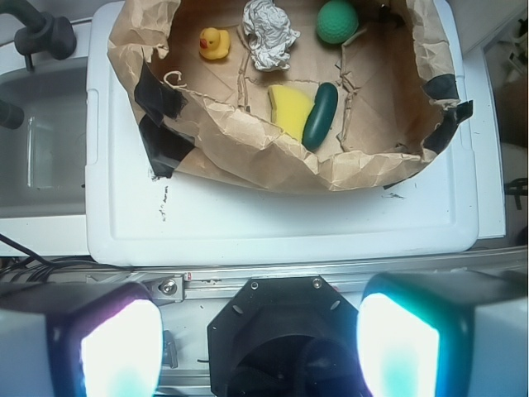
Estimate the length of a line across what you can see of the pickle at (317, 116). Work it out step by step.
Actual size ≈ 2.4 cm
Edges: (309, 113), (332, 121)
Size in the image = √((332 - 309)² + (121 - 113)²) = 24 px
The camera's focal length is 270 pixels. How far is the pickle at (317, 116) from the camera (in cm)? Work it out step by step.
Distance = focal length · actual size / size in the image = 270 · 2.4 / 24 = 27.0 cm
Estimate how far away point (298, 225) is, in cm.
29.2
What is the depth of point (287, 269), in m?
0.291
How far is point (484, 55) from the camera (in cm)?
28.7
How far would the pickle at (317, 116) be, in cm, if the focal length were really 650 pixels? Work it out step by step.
Distance = focal length · actual size / size in the image = 650 · 2.4 / 24 = 65.0 cm
